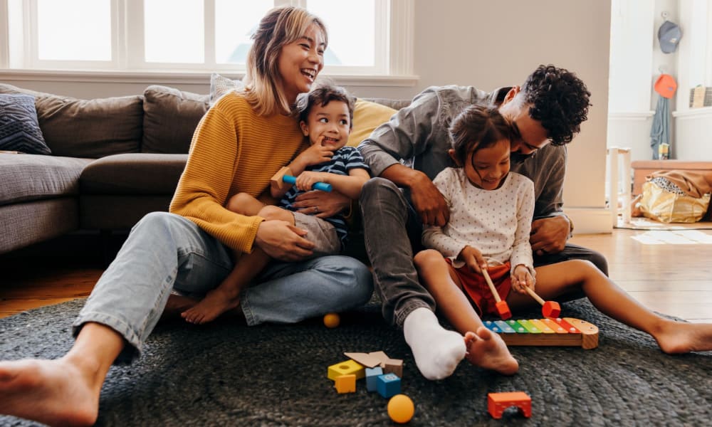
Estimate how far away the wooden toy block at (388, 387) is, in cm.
82.7
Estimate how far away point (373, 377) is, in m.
0.85
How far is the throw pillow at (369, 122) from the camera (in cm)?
194.7
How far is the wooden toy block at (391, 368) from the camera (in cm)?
88.5
